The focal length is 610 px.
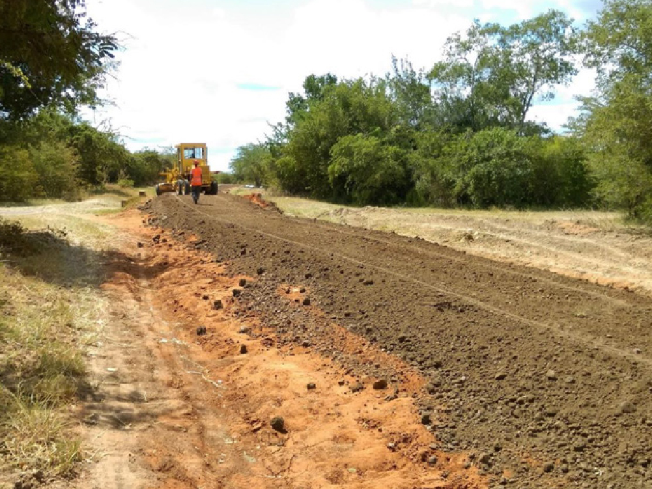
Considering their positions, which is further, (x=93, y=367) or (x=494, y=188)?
(x=494, y=188)

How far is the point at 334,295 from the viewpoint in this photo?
28.0 feet

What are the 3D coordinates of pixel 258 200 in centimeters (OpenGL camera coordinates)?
(-333, 214, -2997)

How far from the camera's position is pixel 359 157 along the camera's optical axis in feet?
93.8

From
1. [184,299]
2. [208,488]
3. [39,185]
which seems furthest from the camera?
[39,185]

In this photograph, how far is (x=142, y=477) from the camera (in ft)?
13.4

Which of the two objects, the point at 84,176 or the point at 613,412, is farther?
the point at 84,176

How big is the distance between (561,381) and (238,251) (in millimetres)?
8383

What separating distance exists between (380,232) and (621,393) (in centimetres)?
1173

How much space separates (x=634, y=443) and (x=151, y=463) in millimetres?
3292

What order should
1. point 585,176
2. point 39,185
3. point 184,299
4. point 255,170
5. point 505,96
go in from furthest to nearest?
point 255,170, point 505,96, point 39,185, point 585,176, point 184,299

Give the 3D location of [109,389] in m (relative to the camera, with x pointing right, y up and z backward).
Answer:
(-1.99, -1.34, -5.61)

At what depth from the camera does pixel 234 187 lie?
2581 inches

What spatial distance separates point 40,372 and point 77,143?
34906 mm

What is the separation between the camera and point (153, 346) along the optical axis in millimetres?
7223

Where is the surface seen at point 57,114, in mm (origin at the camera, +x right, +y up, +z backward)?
(-7355, 3552, -16719)

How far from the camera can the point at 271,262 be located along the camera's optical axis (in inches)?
431

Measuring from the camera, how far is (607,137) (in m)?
15.8

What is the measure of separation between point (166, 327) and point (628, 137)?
501 inches

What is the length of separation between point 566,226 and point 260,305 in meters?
11.1

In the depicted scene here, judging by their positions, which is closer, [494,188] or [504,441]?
[504,441]

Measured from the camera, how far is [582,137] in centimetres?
1784

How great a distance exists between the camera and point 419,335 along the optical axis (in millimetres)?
6578
